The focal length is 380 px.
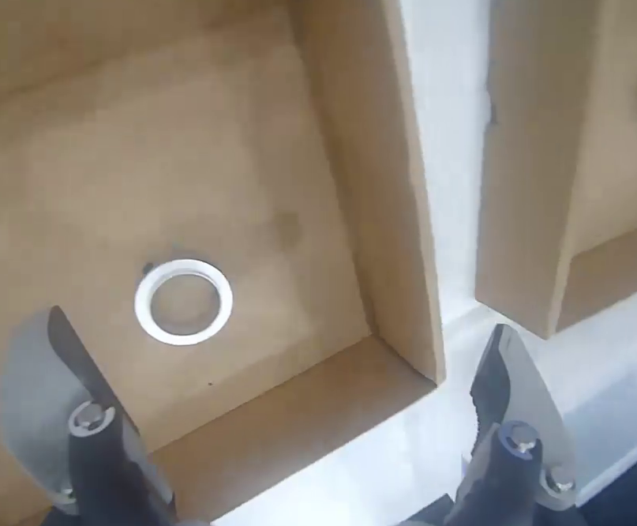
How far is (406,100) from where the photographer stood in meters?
0.15

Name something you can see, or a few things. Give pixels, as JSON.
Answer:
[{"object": "ring", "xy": [185, 300]}]

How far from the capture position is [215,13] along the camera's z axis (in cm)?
16.6

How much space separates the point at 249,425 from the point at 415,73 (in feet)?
0.76

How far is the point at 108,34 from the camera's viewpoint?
0.478ft

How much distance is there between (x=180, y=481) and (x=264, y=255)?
14.4cm

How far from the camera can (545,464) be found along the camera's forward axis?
7.8 cm

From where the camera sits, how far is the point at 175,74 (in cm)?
17.3

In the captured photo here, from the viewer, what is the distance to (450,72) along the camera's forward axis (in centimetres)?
23.2

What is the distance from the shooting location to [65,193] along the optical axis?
0.553ft

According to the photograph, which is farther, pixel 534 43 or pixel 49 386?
pixel 534 43

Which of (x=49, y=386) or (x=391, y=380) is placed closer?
(x=49, y=386)

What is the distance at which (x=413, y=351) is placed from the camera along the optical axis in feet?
0.75

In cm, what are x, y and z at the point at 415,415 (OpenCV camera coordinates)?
(8.9, 13.8, 33.0)

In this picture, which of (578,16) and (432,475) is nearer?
(578,16)

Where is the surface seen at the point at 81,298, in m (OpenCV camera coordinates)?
(-0.120, 0.018, 0.184)

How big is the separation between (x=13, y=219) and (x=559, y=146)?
27.2cm

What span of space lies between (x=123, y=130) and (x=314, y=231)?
0.11m
